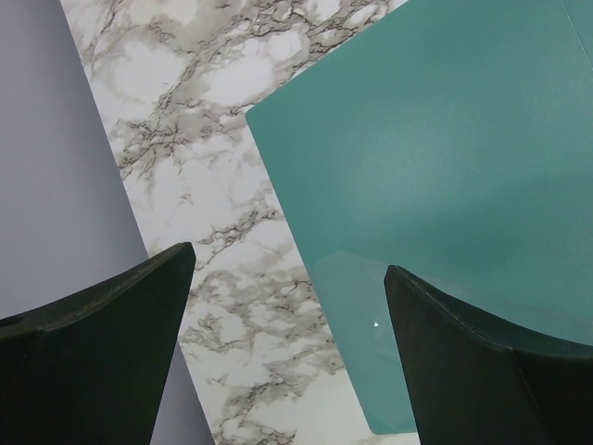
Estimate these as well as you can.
Question: checking depth order, pixel (573, 347) or pixel (523, 27) nearer the camera? Return JSON.
Answer: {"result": "pixel (573, 347)"}

Question: Which one is more distant from the lens: the grey side wall at (56, 139) or pixel (559, 19)? Return JSON.
Answer: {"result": "grey side wall at (56, 139)"}

Question: Pixel (332, 206) vs pixel (174, 154): is the first one farther from the camera? Return JSON.
Answer: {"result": false}

